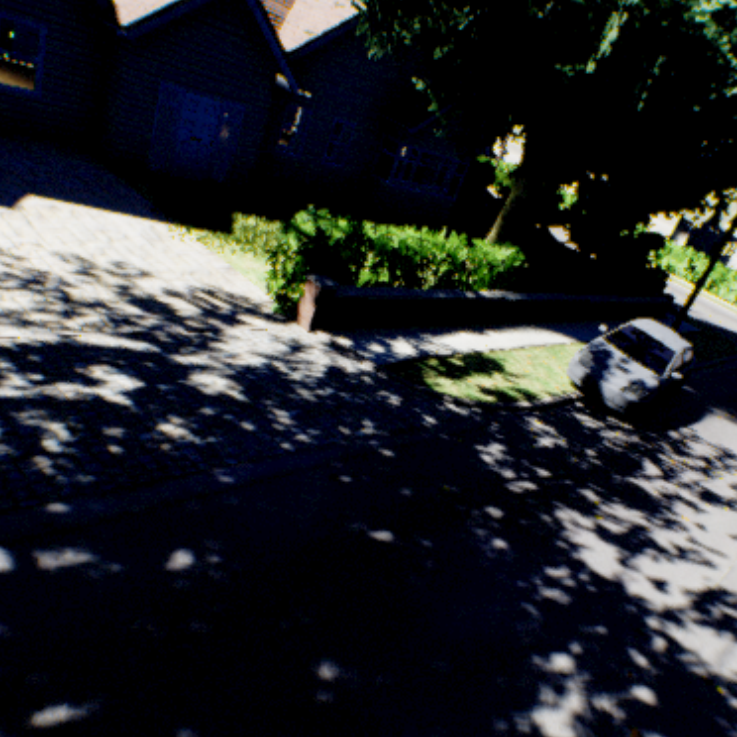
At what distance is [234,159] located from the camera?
19.7 m

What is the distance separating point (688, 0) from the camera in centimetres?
1249

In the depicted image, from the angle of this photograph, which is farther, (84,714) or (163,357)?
(163,357)

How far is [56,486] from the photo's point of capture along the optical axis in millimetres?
6435

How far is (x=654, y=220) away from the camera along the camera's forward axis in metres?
49.2

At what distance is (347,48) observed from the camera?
21616 millimetres

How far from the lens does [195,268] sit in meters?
12.9

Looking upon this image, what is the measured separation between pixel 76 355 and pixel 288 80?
42.7ft

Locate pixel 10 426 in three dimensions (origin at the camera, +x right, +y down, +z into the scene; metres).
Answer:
(-3.64, 0.64, 6.97)

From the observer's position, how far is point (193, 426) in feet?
26.3

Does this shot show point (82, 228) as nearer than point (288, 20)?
Yes

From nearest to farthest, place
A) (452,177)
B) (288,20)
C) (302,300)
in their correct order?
(302,300), (288,20), (452,177)

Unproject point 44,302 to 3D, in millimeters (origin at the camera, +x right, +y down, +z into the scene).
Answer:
(-4582, -903, 9787)

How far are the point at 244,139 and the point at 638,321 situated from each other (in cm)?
1240

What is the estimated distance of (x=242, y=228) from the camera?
1626 centimetres

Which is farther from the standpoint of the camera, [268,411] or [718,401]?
[718,401]

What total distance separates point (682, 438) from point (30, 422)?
40.9ft

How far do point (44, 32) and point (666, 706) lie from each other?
18411mm

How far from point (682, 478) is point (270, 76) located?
15501 millimetres

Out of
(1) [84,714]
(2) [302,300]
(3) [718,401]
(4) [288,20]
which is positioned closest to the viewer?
(1) [84,714]

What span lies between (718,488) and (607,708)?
24.4 feet

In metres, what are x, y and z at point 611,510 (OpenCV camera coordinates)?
(3.85, 2.25, 9.52)

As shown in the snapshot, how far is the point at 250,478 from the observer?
7.49 metres
